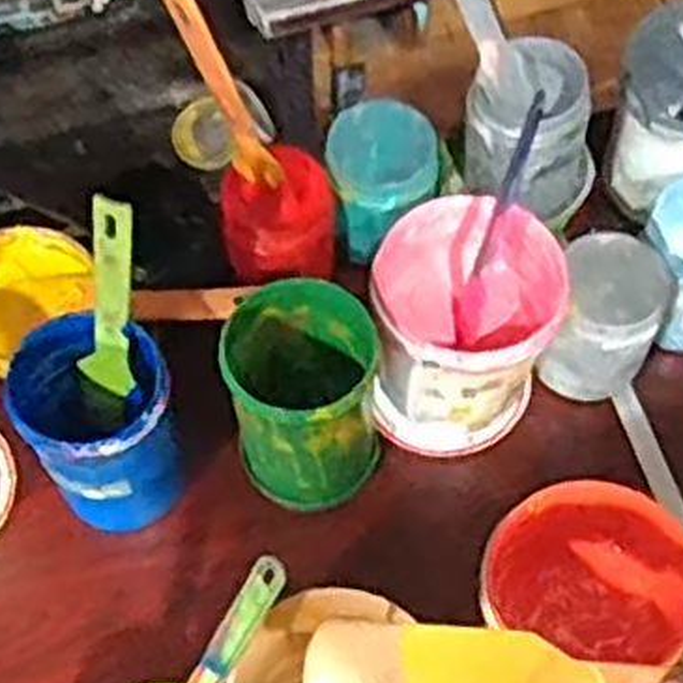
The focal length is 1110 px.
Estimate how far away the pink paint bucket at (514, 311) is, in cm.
78.9
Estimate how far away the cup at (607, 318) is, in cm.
79.6
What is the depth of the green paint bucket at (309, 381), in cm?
74.8
